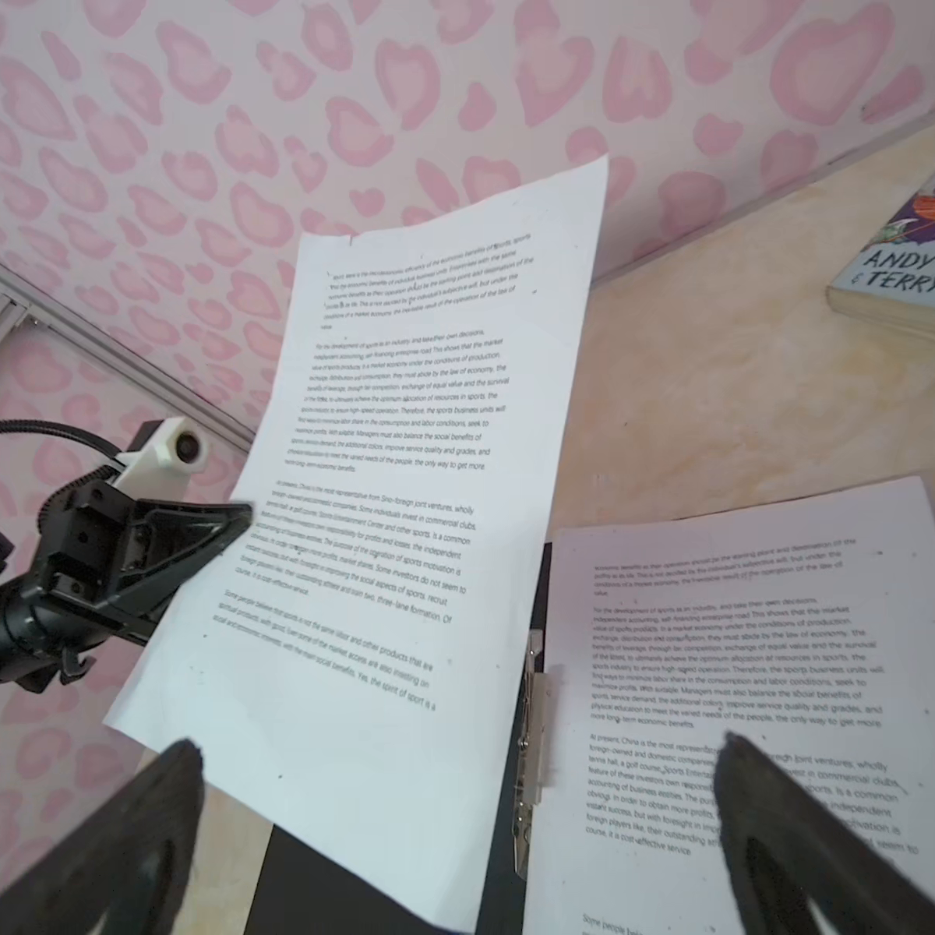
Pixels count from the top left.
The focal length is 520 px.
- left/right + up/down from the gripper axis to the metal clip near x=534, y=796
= 5.2 centimetres right / 22.5 centimetres down
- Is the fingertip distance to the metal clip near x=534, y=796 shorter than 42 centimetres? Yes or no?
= yes
